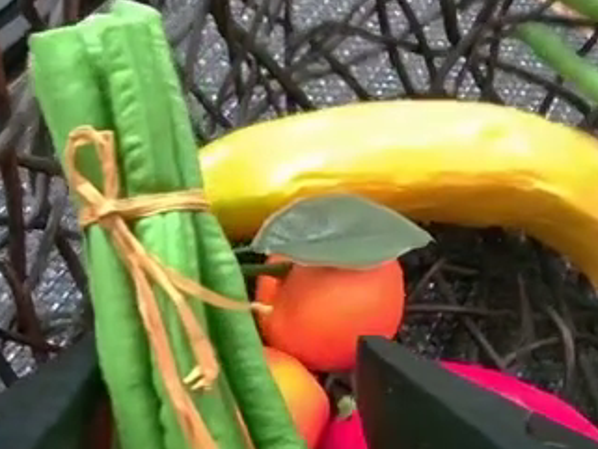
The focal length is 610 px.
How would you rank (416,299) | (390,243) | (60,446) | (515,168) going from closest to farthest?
(60,446) → (390,243) → (515,168) → (416,299)

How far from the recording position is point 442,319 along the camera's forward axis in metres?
0.212

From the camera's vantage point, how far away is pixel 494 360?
0.210 meters

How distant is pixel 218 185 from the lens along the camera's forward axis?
0.508 feet

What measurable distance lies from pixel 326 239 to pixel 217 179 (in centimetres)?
3.2

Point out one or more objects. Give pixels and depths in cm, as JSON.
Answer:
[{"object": "yellow banana", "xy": [487, 170], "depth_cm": 18.1}]

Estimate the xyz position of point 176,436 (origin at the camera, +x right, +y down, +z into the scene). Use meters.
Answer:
(-0.017, 0.030, 0.082)

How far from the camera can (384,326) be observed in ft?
0.509

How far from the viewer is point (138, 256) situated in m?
0.084

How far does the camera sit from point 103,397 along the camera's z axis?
3.44 inches

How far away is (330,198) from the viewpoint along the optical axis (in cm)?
15.5

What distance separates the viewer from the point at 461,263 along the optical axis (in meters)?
0.223

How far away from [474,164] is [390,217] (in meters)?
0.037

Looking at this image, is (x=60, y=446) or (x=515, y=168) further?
(x=515, y=168)

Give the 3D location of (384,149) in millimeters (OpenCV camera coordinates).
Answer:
(22, -20, 170)

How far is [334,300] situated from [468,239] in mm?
92

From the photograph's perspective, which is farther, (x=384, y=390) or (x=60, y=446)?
(x=384, y=390)

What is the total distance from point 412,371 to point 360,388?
1.8 centimetres
